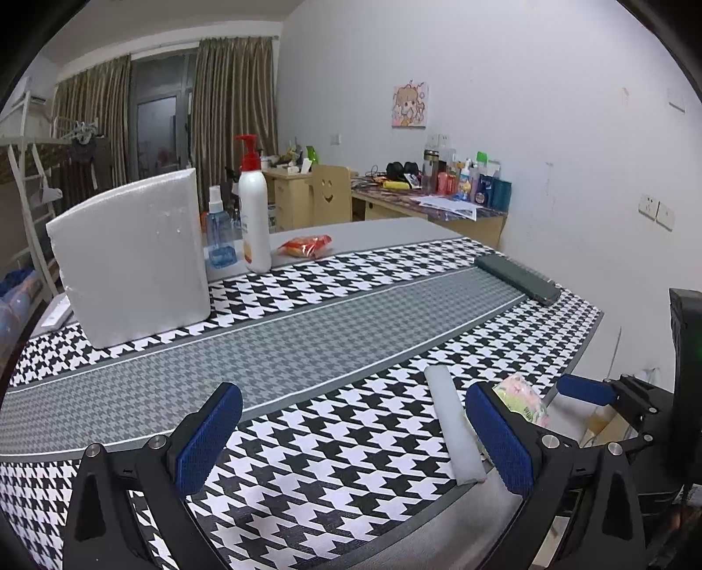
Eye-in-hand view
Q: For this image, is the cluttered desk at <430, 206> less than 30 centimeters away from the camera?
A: Nope.
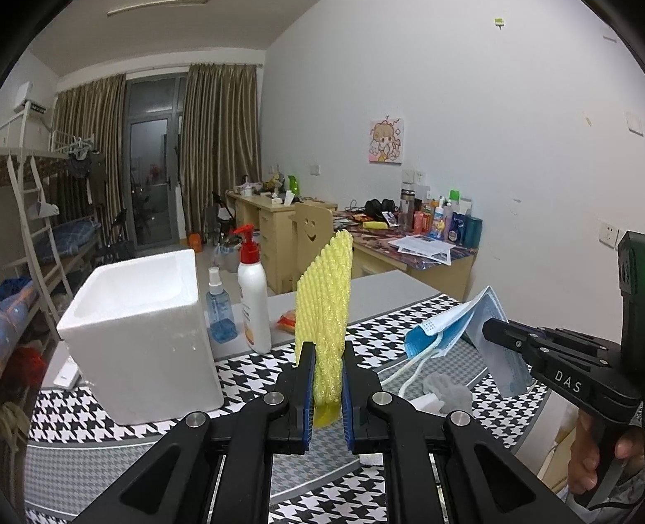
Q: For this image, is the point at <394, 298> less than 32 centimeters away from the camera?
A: Nope.
